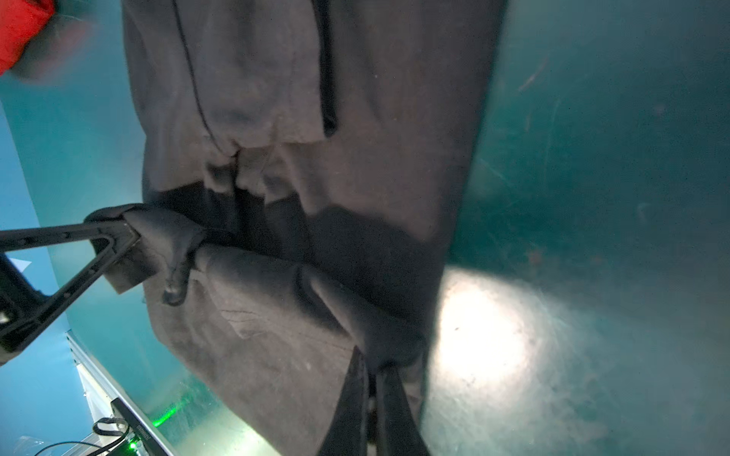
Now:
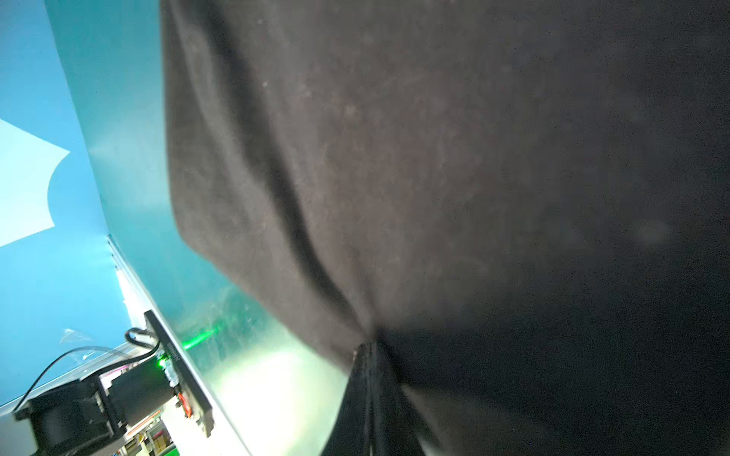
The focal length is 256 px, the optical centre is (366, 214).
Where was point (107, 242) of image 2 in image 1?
[67, 337]
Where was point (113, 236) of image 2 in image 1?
[73, 331]
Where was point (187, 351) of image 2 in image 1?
[158, 428]
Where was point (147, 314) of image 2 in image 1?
[114, 402]
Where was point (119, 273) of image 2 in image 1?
[79, 366]
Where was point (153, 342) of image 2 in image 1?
[122, 428]
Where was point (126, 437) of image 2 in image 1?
out of view
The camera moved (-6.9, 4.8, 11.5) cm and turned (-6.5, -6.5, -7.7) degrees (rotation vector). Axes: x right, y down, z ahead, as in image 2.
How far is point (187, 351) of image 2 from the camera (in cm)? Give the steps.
Match in image 1: (158, 428)
Lens distortion: small, but non-square pixels can throw off triangulation
Estimated depth ≈ 32.6 cm
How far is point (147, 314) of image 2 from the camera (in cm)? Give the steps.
Match in image 1: (114, 402)
Lens distortion: small, but non-square pixels can throw off triangulation
Estimated depth ≈ 40.4 cm
